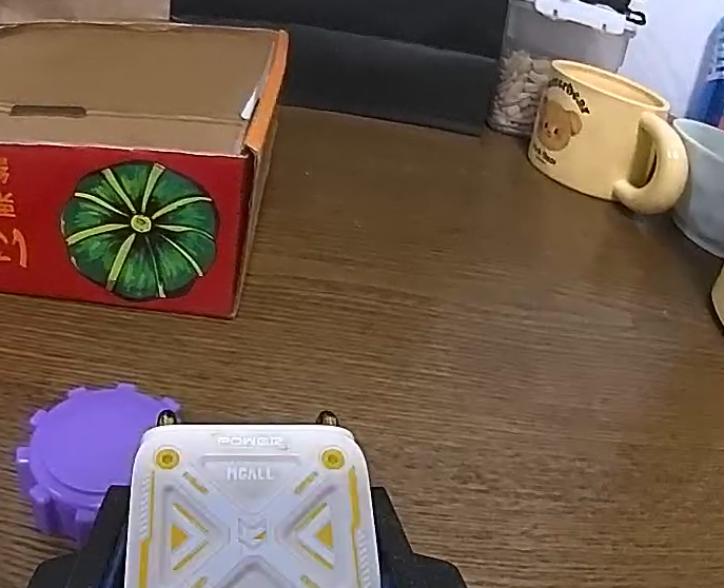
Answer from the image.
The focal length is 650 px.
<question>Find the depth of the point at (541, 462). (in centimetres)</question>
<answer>about 21.5 centimetres</answer>
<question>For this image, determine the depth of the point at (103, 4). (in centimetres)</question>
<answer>about 46.7 centimetres</answer>
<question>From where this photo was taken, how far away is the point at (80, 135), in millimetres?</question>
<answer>about 378 millimetres</answer>
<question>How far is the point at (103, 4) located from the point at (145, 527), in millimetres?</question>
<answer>about 502 millimetres</answer>
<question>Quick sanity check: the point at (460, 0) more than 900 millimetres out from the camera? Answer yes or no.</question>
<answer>no</answer>
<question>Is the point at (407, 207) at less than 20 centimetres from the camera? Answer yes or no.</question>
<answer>no</answer>
